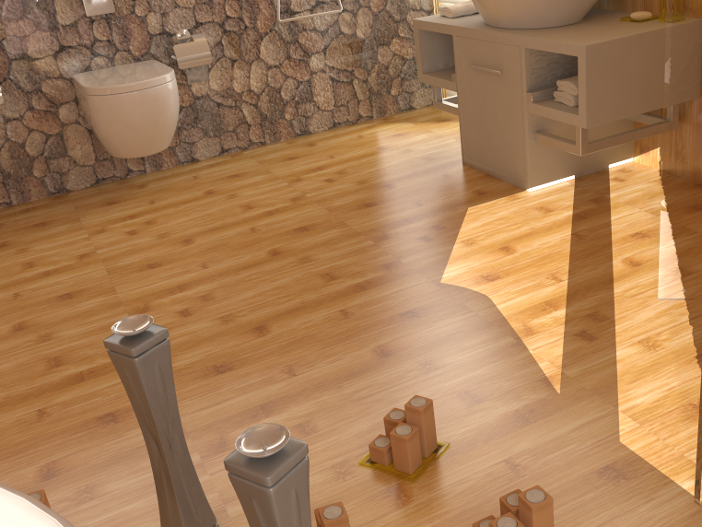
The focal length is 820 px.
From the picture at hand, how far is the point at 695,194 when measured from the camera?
6.48 feet

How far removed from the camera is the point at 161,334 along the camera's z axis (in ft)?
4.48

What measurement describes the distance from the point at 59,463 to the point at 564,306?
1.32 meters

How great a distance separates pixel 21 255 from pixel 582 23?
2228mm

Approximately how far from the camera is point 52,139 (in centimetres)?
367

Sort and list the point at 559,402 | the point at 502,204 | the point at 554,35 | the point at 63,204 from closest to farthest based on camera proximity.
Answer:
the point at 559,402
the point at 554,35
the point at 502,204
the point at 63,204

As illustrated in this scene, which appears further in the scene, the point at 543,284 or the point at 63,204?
the point at 63,204

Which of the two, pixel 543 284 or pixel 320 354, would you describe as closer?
pixel 320 354

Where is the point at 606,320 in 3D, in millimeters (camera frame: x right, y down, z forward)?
(668, 148, 2105)

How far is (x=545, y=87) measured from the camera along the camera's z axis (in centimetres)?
291

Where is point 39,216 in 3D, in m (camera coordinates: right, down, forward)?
(-1.32, -0.20, 3.53)

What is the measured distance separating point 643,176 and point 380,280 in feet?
3.93

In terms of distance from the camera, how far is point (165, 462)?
144 cm

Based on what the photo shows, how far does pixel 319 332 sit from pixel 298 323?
9 centimetres

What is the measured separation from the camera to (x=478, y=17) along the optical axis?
3.30 m

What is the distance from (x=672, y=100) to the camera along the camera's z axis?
1897 millimetres

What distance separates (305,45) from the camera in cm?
400

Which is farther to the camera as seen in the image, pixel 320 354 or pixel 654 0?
pixel 654 0

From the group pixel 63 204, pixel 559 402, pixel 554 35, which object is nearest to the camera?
pixel 559 402

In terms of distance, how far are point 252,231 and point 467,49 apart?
109cm

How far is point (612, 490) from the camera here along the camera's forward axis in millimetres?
1524

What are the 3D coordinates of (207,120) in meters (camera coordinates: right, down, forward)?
(-0.68, -0.68, 3.93)

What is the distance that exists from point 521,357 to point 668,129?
2.14 feet
